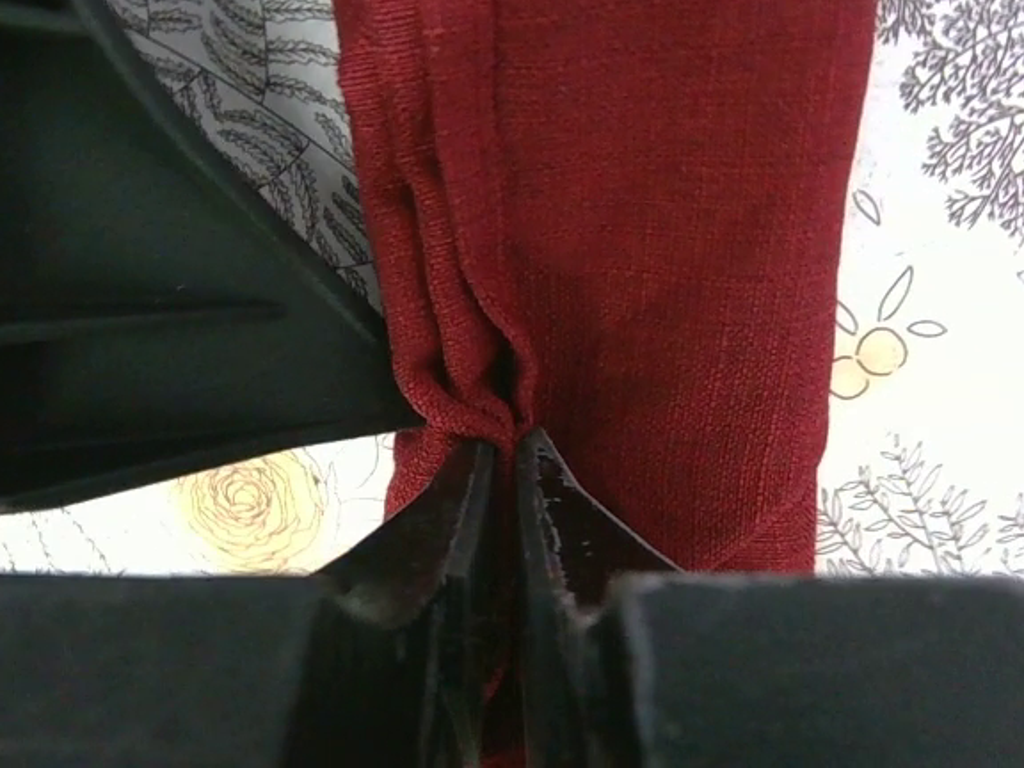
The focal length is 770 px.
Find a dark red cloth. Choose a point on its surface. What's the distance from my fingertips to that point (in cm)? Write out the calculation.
Where the fingertips would meet: at (504, 445), depth: about 14.9 cm
Dark red cloth: at (603, 66), depth: about 13.2 cm
Forward = object depth - fingertip depth = 13.2 - 14.9 = -1.7 cm
Right of the fingertips: about 1.7 cm
Down from the fingertips: about -6.7 cm
Distance = sqrt(forward^2 + right^2 + down^2) = sqrt((-1.7)^2 + 1.7^2 + (-6.7)^2) = 7.1 cm
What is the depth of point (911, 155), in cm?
13.6
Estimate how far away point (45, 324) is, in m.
0.097
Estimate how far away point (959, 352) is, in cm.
14.4
